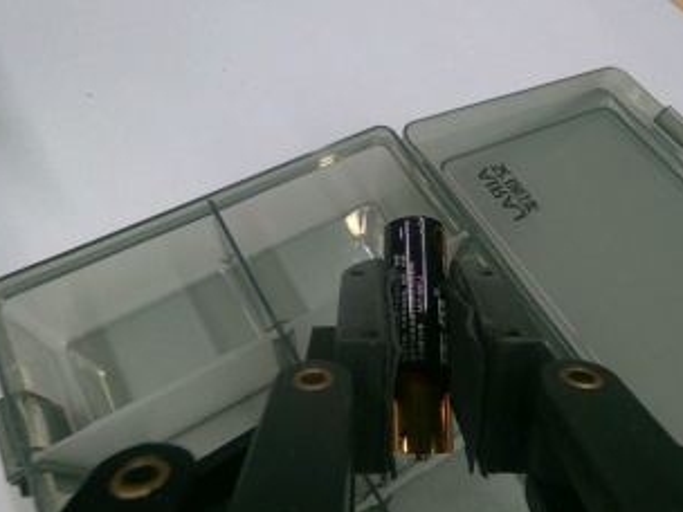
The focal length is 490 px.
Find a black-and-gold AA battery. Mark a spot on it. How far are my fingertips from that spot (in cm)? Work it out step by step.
Where the fingertips would meet: pixel (413, 297), depth: about 11.2 cm
Black-and-gold AA battery: pixel (416, 259), depth: about 10.5 cm
Forward = object depth - fingertip depth = 10.5 - 11.2 = -0.7 cm
Right of the fingertips: about 0.0 cm
Down from the fingertips: about -0.9 cm
Distance = sqrt(forward^2 + right^2 + down^2) = sqrt((-0.7)^2 + 0.0^2 + (-0.9)^2) = 1.1 cm
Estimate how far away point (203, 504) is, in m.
0.061
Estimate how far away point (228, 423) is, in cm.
15.7
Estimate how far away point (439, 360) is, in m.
0.096
